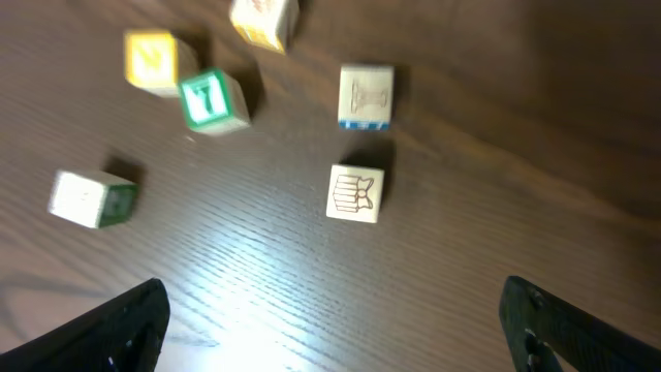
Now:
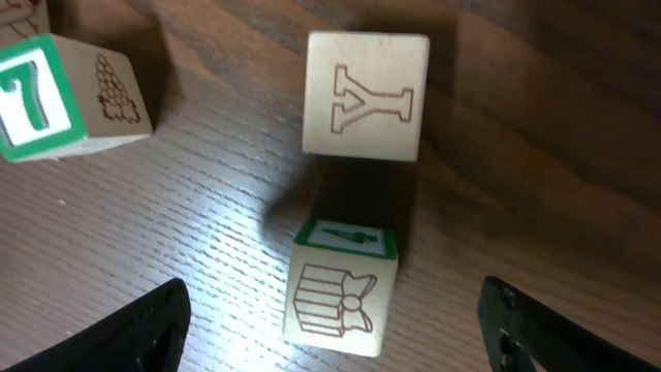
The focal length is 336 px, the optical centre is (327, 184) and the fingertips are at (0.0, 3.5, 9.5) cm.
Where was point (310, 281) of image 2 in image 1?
[341, 183]
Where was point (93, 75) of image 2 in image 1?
[232, 90]
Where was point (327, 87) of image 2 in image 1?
[349, 92]
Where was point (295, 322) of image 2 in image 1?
[334, 206]
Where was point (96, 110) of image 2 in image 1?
[235, 106]
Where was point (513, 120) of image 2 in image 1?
[441, 112]
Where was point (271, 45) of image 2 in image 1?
[317, 78]
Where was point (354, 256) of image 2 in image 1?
[363, 169]
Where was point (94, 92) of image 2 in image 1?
[233, 98]
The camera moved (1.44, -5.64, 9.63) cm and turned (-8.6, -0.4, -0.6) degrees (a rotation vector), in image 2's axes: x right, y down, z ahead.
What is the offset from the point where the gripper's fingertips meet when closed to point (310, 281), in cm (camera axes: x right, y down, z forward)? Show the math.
In image 1: (341, 183)
Lens distortion: small
Without the rotation = (341, 183) rotated by (8.6, 0.4, 0.6) degrees = (344, 132)
Shift in y = 132 − 281 = -149 px
Pixels from centre = 132 − 184 = -52 px
Depth = (focal length × move down − pixels from centre × move ahead) ÷ shift = (336 × (-5.64) − (-52) × 9.63) ÷ (-149) = (-1895.04 − (-500.76)) ÷ (-149) = -1394.28 ÷ (-149) = 9.4 cm
Right of the camera = (x − centre x) × depth ÷ focal length = (310 − 327) × 9.4 ÷ 336 = -0.5 cm
Down from the camera = (y − centre y) × depth ÷ focal length = (281 − 184) × 9.4 ÷ 336 = 2.7 cm
From the fingertips = (right, down, depth) − fingertips = (-0.5, 2.7, 9.4) − (0.0, 3.5, 9.5) = (-0.5, -0.8, -0.1) cm
Would closing now pinch that exact spot? yes
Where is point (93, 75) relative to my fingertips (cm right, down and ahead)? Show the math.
In image 1: (232, 90)
Lens distortion: small
Without the rotation = (232, 90) rotated by (8.6, 0.4, 0.6) degrees = (231, 32)
Shift in x = 231 − 93 = 138 px
Pixels from centre = 231 − 327 = -96 px
Depth = (focal length × move right − pixels from centre × move ahead) ÷ shift = (336 × 1.44 − (-96) × 9.63) ÷ 138 = (483.84 − (-924.48)) ÷ 138 = 1408.32 ÷ 138 = 10.2 cm
Right of the camera = (x − centre x) × depth ÷ focal length = (93 − 327) × 10.2 ÷ 336 = -7.1 cm
Down from the camera = (y − centre y) × depth ÷ focal length = (75 − 184) × 10.2 ÷ 336 = -3.3 cm
From the fingertips = (right, down, depth) − fingertips = (-7.1, -3.3, 10.2) − (0.0, 3.5, 9.5) = (-7.1, -6.8, 0.7) cm
Would closing now pinch that exact spot? no
